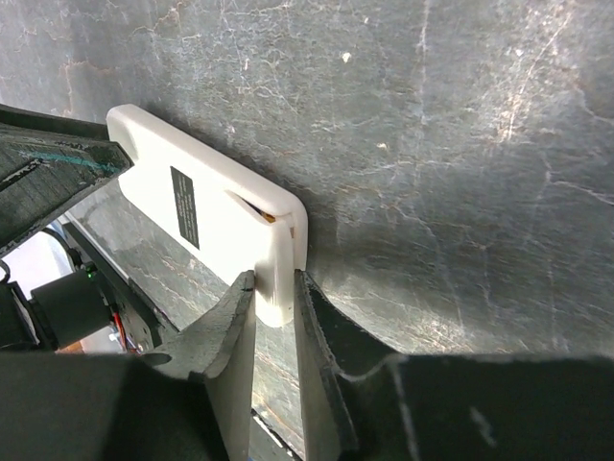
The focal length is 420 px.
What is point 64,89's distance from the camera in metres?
0.292

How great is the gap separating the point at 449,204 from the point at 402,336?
0.172 ft

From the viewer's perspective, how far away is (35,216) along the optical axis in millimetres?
180

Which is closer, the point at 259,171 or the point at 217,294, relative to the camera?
the point at 259,171

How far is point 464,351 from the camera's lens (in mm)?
124

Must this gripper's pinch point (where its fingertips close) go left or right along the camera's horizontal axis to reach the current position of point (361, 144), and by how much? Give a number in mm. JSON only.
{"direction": "right", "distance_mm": 27}

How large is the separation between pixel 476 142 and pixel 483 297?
0.041 m

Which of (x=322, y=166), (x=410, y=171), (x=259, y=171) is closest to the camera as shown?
(x=410, y=171)

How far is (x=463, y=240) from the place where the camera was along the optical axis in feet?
0.362

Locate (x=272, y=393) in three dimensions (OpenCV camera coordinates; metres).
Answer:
(-0.019, 0.092, 0.232)

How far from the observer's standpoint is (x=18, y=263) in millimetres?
608

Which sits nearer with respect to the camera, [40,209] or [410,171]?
[410,171]

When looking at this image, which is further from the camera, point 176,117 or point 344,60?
point 176,117

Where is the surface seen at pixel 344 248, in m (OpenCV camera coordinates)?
(0.013, 0.006, 0.144)

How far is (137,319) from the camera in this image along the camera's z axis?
0.346 metres

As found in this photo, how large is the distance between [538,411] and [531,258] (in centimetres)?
7.6

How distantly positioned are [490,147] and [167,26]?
0.139 m

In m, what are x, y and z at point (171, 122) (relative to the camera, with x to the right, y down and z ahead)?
(-0.066, -0.052, 0.196)

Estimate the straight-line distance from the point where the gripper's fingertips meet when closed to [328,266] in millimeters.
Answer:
20

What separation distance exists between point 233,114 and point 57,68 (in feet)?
0.698

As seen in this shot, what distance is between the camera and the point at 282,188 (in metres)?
0.149

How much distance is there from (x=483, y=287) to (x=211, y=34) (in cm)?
12.6

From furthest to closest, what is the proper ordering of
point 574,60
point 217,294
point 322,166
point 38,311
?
point 38,311 > point 217,294 > point 322,166 > point 574,60

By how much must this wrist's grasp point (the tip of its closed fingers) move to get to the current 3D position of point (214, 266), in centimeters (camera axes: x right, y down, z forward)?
(-2.8, -0.2, 2.5)

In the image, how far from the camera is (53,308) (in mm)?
354

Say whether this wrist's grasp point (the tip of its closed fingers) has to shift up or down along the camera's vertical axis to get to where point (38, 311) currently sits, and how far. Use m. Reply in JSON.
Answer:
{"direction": "down", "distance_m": 0.055}

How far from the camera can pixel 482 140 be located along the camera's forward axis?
0.320ft
